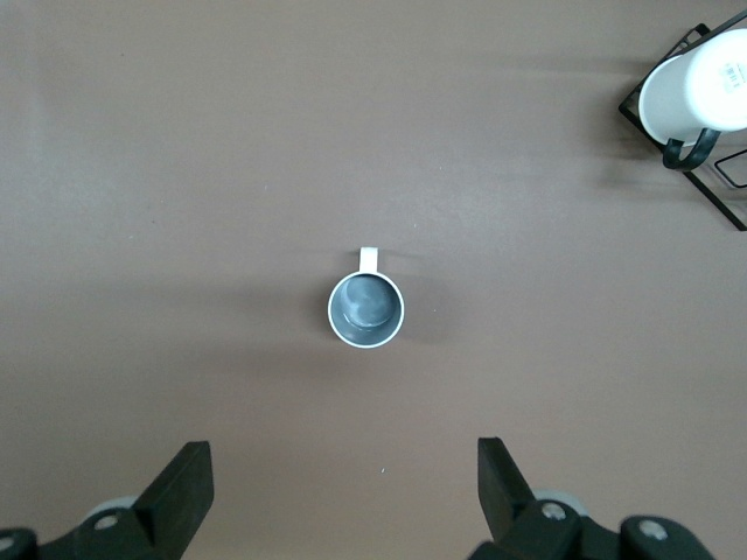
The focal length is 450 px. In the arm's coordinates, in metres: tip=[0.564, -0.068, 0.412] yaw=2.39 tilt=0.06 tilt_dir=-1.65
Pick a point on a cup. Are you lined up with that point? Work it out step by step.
Cup: at (367, 303)
Where the gripper would land: (376, 306)
Gap right in the picture ≈ -0.011 m
Gap up in the picture ≈ 0.003 m
Picture right, in the arm's axes = (cos(yaw), sin(yaw)) = (cos(2.39), sin(2.39)) = (-0.731, 0.683)
Picture up, in the arm's axes = (-sin(yaw), cos(yaw)) = (-0.683, -0.731)
Move = gap right * picture right + gap up * picture up = -0.011 * (-0.731, 0.683) + 0.003 * (-0.683, -0.731) = (0.006, -0.010) m
New position = tip + move = (0.564, -0.068) + (0.006, -0.010) = (0.570, -0.078) m
Length of the move = sqrt(0.006^2 + (-0.010)^2) = 0.012 m
Lined up (within 0.02 m)? 0.012 < 0.02, so yes
